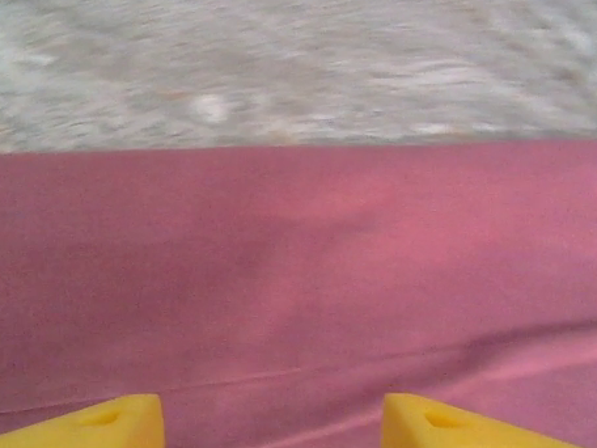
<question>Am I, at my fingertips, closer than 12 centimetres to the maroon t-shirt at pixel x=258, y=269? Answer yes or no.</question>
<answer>Yes</answer>
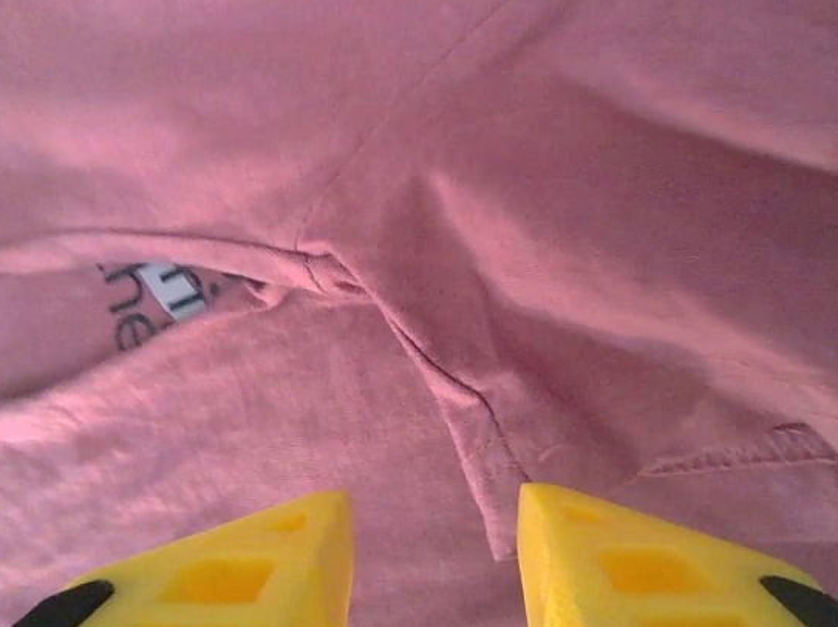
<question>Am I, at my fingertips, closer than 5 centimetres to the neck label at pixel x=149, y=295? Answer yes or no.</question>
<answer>No</answer>
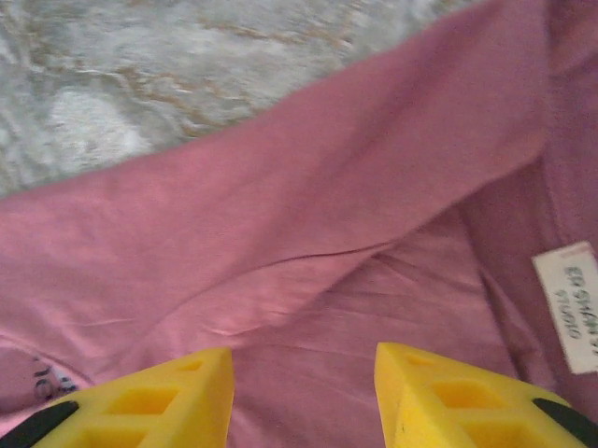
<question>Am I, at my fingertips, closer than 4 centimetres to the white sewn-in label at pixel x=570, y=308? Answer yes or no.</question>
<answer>No</answer>
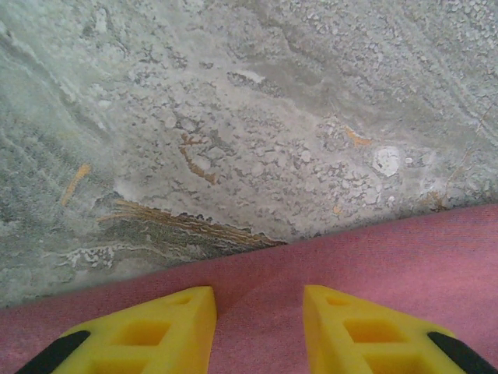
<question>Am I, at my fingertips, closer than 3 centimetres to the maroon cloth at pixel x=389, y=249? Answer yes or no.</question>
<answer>No</answer>
